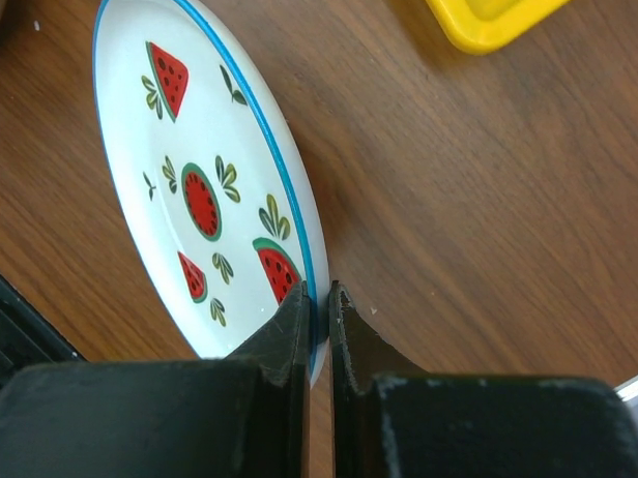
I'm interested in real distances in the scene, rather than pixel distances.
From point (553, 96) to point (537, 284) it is 4.7 in.
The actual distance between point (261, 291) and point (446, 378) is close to 6.2 in.
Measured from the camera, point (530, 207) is 10.1 in away.
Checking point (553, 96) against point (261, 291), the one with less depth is point (261, 291).
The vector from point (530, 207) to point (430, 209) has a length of 2.5 in.
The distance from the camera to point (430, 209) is 10.4 in.
